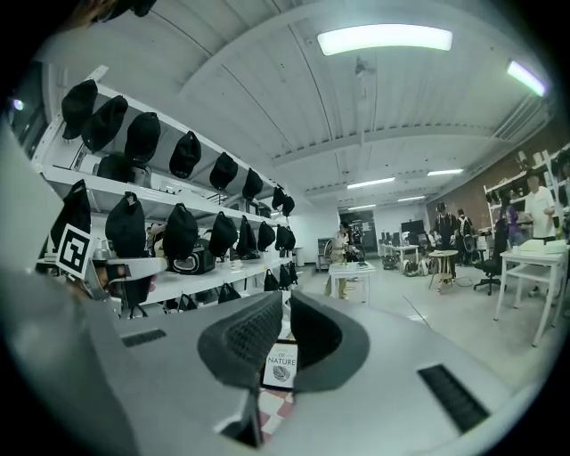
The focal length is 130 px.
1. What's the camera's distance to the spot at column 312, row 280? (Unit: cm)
378.2 cm
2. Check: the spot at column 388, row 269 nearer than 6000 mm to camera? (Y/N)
Y
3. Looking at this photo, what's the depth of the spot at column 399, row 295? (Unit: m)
1.872 m
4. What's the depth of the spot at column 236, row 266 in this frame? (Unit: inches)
42.5 in
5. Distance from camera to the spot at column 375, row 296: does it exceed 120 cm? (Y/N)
Y
